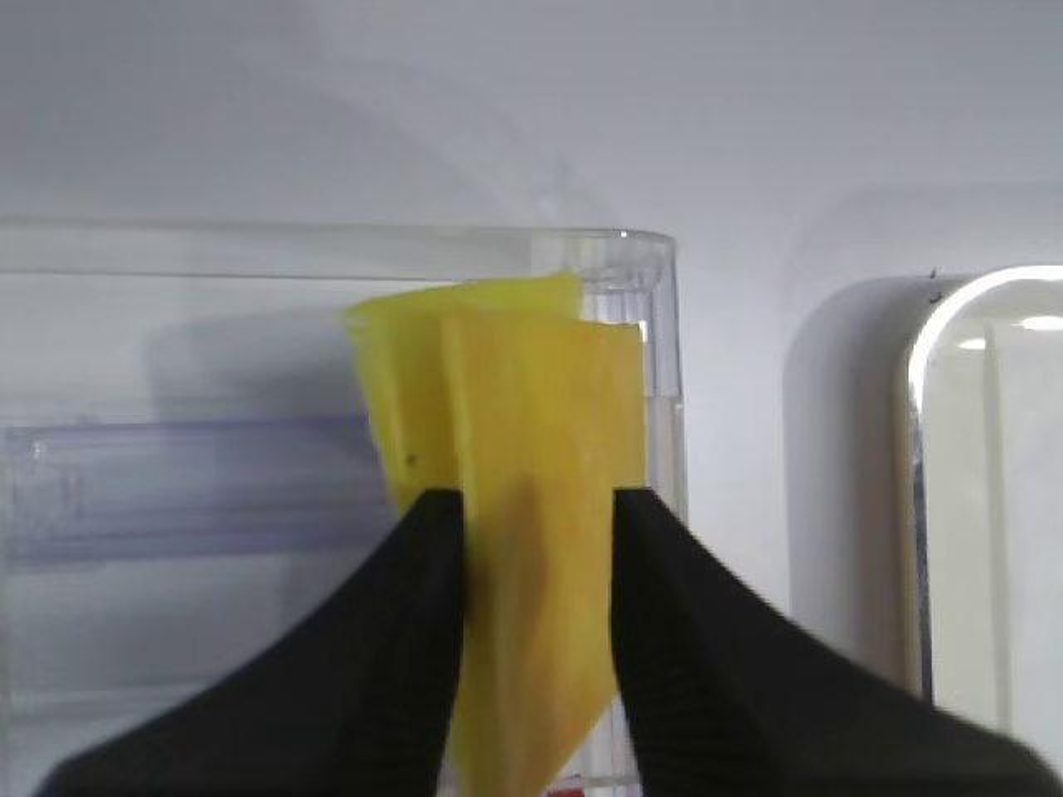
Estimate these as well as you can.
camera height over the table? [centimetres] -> 21.1
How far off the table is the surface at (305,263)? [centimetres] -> 0.0
